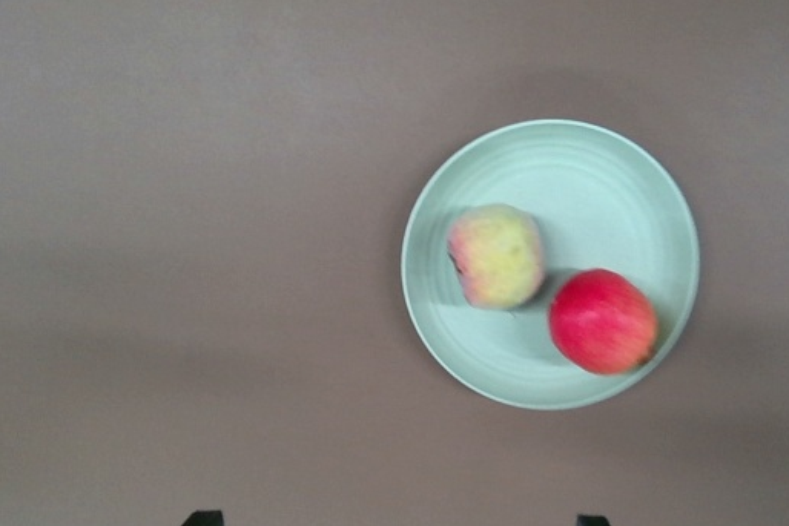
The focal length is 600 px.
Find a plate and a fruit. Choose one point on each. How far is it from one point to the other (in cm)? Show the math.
Plate: at (610, 172), depth ≈ 45.3 cm
Fruit: at (604, 322), depth ≈ 40.9 cm
Gap across the image ≈ 11.5 cm
Depth gap = 45.3 − 40.9 = 4.4 cm
Distance = √(gap across the image² + depth gap²) = √(11.5² + 4.4²) = 12.3 cm
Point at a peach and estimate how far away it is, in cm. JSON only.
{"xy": [498, 253], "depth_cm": 39.9}
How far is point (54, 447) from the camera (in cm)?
56.6
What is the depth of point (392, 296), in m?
0.500
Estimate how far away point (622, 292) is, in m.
0.415
